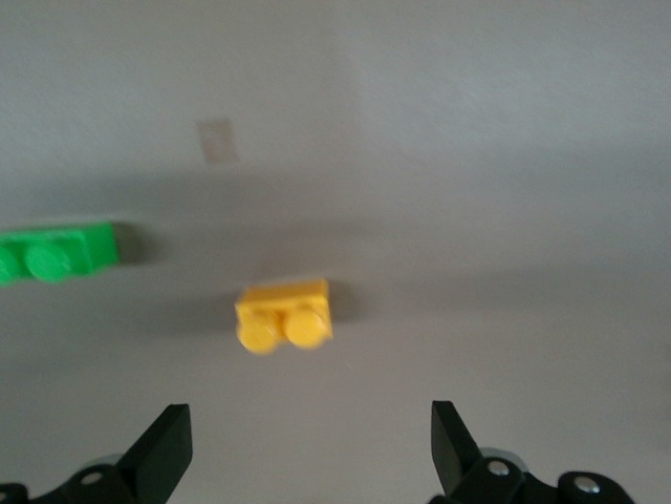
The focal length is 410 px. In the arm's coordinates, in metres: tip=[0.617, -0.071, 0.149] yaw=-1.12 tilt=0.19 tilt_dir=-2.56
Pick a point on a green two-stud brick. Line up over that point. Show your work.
Green two-stud brick: pixel (55, 254)
Where the gripper would land: (319, 294)
Error right in the picture ≈ -0.162 m
Error up in the picture ≈ 0.042 m
Picture right, in the arm's axes = (cos(yaw), sin(yaw)) = (cos(-1.12), sin(-1.12)) = (0.436, -0.900)
Picture up, in the arm's axes = (-sin(yaw), cos(yaw)) = (0.900, 0.436)
Move = error right × picture right + error up × picture up = -0.162 × (0.436, -0.900) + 0.042 × (0.900, 0.436) = (-0.033, 0.164) m
Target = tip + move = (0.617, -0.071) + (-0.033, 0.164) = (0.584, 0.093) m
Distance to move = √((-0.033)² + 0.164²) = 0.167 m
Lined up before moving (within 0.02 m)? 0.167 ≥ 0.02, so no
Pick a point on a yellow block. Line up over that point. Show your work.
Yellow block: pixel (289, 312)
Where the gripper would land: (319, 294)
Error right in the picture ≈ -0.021 m
Error up in the picture ≈ -0.010 m
Picture right, in the arm's axes = (cos(yaw), sin(yaw)) = (cos(-1.12), sin(-1.12)) = (0.436, -0.900)
Picture up, in the arm's axes = (-sin(yaw), cos(yaw)) = (0.900, 0.436)
Move = error right × picture right + error up × picture up = -0.021 × (0.436, -0.900) + (-0.010) × (0.900, 0.436) = (-0.018, 0.015) m
Target = tip + move = (0.617, -0.071) + (-0.018, 0.015) = (0.599, -0.056) m
Distance to move = √((-0.018)² + 0.015²) = 0.023 m
Lined up before moving (within 0.02 m)? 0.023 ≥ 0.02, so no
